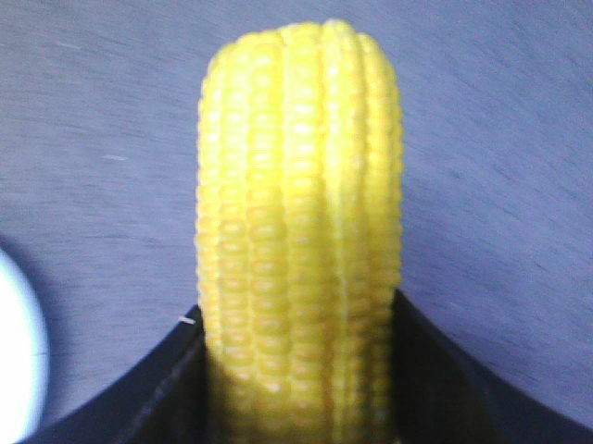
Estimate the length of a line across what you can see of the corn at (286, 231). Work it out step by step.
Actual span ≈ 4.7 cm
Edge pixels: (195, 230), (401, 233)
Span in pixels = √((401 - 195)² + (233 - 230)²) = 206 px
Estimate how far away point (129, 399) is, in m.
0.074
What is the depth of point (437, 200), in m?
0.309
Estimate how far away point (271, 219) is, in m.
0.094
